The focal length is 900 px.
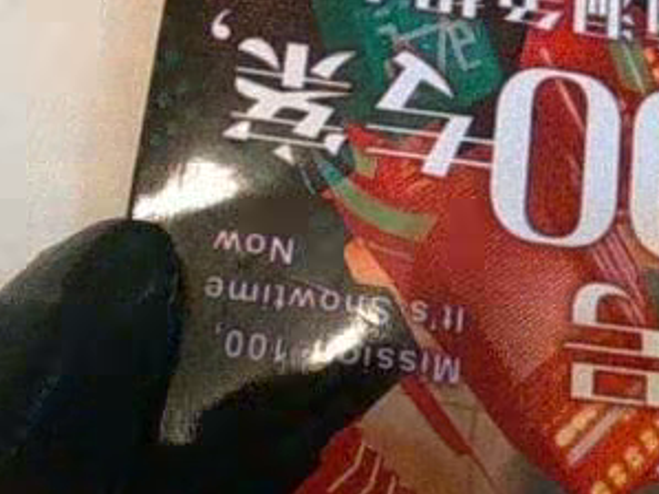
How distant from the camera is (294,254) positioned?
0.101 meters

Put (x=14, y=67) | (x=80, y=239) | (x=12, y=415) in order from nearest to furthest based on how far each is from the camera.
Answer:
(x=12, y=415)
(x=80, y=239)
(x=14, y=67)

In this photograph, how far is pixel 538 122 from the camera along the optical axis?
0.112 m

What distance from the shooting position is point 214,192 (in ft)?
0.337

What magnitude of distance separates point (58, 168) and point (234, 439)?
41mm

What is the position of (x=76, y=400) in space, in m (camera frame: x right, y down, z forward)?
(-0.020, 0.012, 0.072)

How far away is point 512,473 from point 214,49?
62mm

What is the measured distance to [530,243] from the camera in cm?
10.8

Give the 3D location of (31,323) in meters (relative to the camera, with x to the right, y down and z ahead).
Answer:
(-0.024, 0.006, 0.075)

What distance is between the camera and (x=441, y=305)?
10.6 centimetres

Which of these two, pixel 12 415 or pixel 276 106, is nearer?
pixel 12 415

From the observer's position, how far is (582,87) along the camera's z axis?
0.373 feet

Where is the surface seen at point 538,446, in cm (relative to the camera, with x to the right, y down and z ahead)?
(2.4, 2.3, 10.4)

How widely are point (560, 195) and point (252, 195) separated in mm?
38

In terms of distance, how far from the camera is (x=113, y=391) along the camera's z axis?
81mm

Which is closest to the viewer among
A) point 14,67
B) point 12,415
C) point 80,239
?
point 12,415

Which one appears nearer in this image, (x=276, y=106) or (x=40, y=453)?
(x=40, y=453)

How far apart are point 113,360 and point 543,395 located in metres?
0.051

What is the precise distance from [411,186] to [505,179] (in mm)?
12

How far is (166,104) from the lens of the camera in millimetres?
109

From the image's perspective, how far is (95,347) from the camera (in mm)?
76

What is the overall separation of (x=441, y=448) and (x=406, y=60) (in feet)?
0.155

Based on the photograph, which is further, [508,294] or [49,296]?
[508,294]
